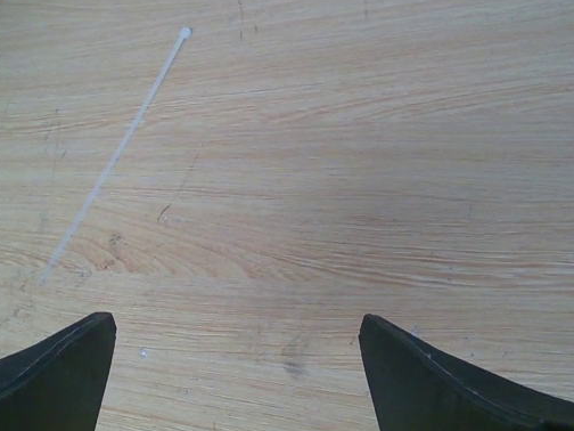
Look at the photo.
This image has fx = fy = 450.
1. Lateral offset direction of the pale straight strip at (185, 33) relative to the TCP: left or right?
Left
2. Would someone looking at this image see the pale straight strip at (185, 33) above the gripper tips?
Yes
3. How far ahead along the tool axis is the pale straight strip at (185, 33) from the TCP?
0.317 meters
